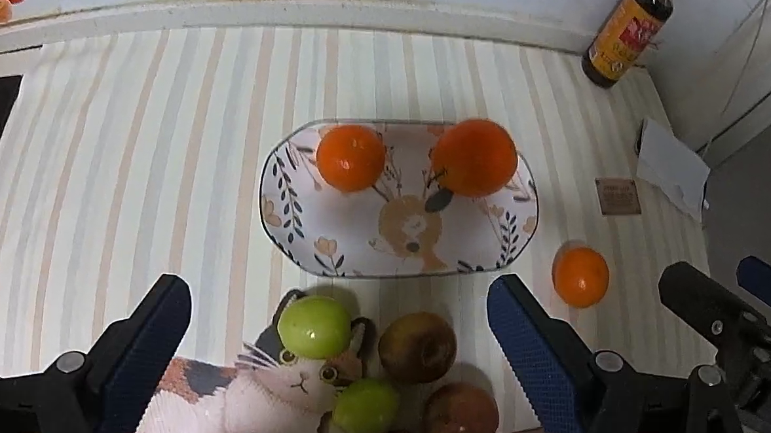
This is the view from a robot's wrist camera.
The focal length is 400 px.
Planning a pinch grasp on the apple: how wide is it? Give it in millimetres. Roughly is fine.
63 mm.
Give the 3D distance separating the apple near (313, 326) and the cat mat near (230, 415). Give it in millimetres. Roughly is fine.
125 mm.
